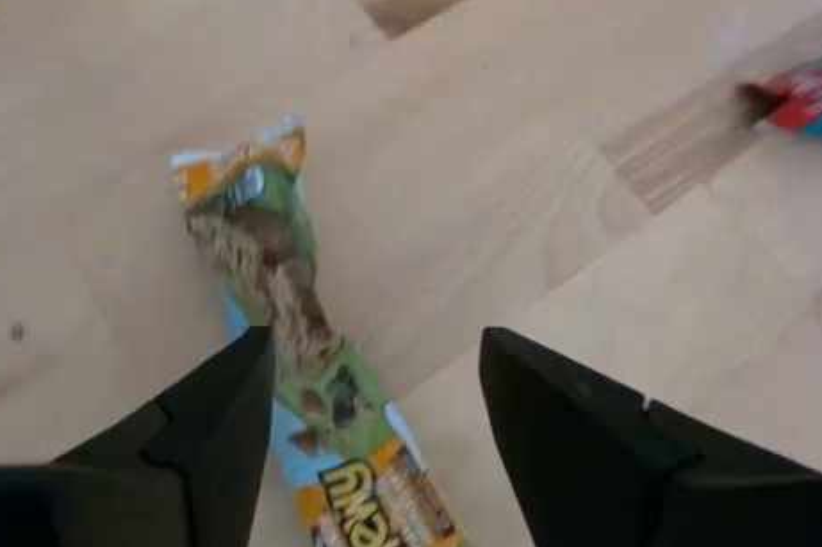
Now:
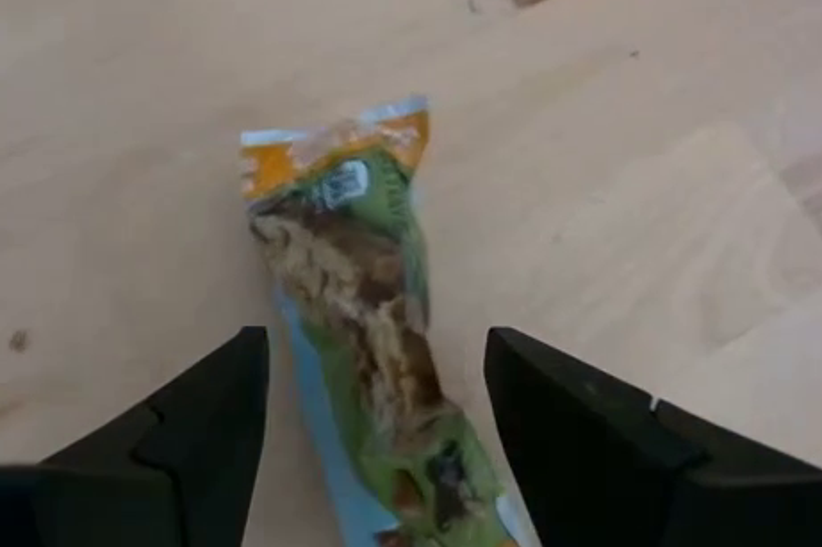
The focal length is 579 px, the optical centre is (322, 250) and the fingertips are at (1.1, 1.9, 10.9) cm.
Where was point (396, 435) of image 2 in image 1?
[299, 363]
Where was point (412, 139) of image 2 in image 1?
[295, 149]
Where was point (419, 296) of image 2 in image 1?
[306, 259]
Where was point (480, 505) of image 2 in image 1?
[370, 409]
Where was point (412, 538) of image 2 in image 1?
[316, 435]
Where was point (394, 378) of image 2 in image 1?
[292, 321]
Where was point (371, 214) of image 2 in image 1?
[267, 205]
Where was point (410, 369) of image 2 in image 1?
[302, 312]
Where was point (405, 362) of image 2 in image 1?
[298, 307]
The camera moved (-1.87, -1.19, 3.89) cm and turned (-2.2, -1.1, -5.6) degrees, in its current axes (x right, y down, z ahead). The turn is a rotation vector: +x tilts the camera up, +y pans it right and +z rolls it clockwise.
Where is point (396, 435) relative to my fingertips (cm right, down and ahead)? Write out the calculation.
Same point in image 1: (299, 363)
Lens distortion: small
Without the rotation = (299, 363) rotated by (2.2, 1.1, 5.6) degrees = (300, 338)
Disparity in y = 338 − 435 = -97 px
Pixels from centre = 338 − 250 = 88 px
Depth = (focal length × move down − pixels from centre × move ahead) ÷ disparity = (579 × (-1.19) − 88 × 3.89) ÷ (-97) = (-689.01 − 342.32) ÷ (-97) = -1031.33 ÷ (-97) = 10.6 cm
Right of the camera = (x − centre x) × depth ÷ focal length = (396 − 322) × 10.6 ÷ 579 = 1.4 cm
Down from the camera = (y − centre y) × depth ÷ focal length = (435 − 250) × 10.6 ÷ 579 = 3.4 cm
From the fingertips = (right, down, depth) − fingertips = (1.4, 3.4, 10.6) − (1.1, 1.9, 10.9) = (0.3, 1.5, -0.3) cm
Is that point where the fingertips would close? maybe
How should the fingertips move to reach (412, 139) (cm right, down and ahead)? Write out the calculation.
Same point in image 1: (295, 149)
Lens distortion: small
Without the rotation = (295, 149) rotated by (2.2, 1.1, 5.6) degrees = (317, 124)
Disparity in x = 317 − 412 = -95 px
Pixels from centre = 317 − 322 = -5 px
Depth = (focal length × move right − pixels from centre × move ahead) ÷ disparity = (579 × (-1.87) − (-5) × 3.89) ÷ (-95) = (-1082.73 − (-19.45)) ÷ (-95) = -1063.28 ÷ (-95) = 11.2 cm
Right of the camera = (x − centre x) × depth ÷ focal length = (412 − 322) × 11.2 ÷ 579 = 1.7 cm
Down from the camera = (y − centre y) × depth ÷ focal length = (139 − 250) × 11.2 ÷ 579 = -2.1 cm
From the fingertips = (right, down, depth) − fingertips = (1.7, -2.1, 11.2) − (1.1, 1.9, 10.9) = (0.6, -4.0, 0.3) cm
Is that point where the fingertips would close? no
